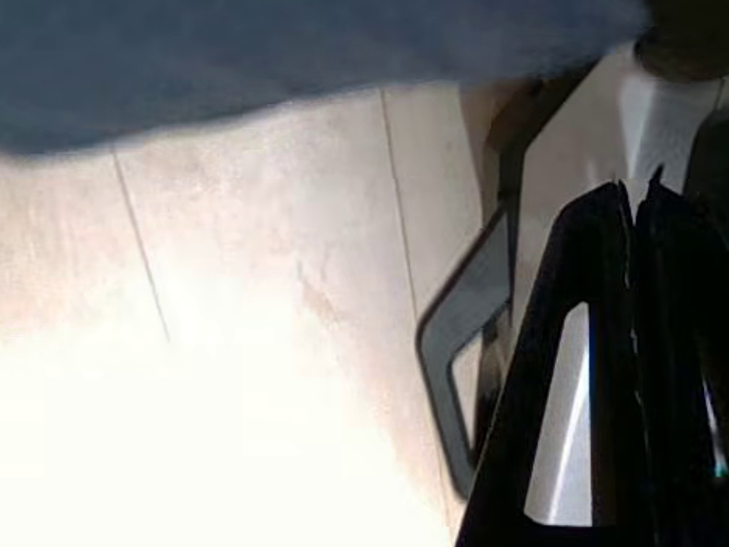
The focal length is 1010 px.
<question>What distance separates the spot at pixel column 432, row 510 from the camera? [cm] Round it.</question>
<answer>95</answer>
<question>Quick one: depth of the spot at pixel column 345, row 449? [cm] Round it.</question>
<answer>91</answer>
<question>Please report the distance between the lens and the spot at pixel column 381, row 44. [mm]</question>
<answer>183</answer>
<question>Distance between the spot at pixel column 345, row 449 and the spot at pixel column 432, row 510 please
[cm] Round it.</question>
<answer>11</answer>
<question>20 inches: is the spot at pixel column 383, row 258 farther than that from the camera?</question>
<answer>yes</answer>
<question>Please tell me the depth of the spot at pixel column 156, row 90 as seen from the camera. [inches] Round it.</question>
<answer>8</answer>
